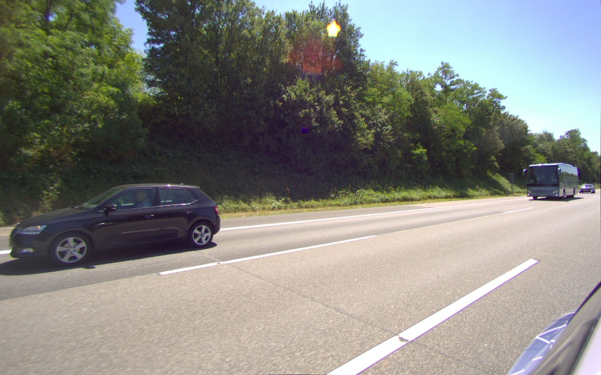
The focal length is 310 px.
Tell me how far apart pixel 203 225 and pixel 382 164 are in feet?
84.6

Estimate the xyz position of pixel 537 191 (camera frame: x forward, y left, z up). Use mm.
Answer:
(30160, -23396, -706)

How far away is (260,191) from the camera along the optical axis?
65.2ft

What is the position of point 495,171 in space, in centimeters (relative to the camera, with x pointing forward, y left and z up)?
(5299, -3384, 207)

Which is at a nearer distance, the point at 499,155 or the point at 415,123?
the point at 415,123

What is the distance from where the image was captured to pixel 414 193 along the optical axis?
27722 mm

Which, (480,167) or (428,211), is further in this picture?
(480,167)

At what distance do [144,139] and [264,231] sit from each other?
13.5 m

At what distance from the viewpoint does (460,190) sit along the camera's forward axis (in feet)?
111

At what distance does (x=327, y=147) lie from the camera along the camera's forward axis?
83.1 ft

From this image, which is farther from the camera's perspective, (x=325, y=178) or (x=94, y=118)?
(x=325, y=178)

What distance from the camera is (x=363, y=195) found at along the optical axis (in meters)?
23.3

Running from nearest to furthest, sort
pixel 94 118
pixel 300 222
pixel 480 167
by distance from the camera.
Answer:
pixel 300 222 → pixel 94 118 → pixel 480 167

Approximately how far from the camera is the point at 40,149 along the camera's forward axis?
1442 centimetres

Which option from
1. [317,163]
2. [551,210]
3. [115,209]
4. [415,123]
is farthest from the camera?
[415,123]

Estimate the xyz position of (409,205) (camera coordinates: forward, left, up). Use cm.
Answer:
(2118, -769, -140)

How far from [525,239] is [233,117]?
17654mm

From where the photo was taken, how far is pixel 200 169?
61.8 ft

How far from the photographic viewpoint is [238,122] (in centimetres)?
2205

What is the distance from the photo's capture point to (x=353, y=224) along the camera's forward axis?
11.2m

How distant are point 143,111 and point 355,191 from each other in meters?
16.1

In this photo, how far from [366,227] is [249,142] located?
547 inches

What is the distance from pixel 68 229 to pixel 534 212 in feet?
62.6
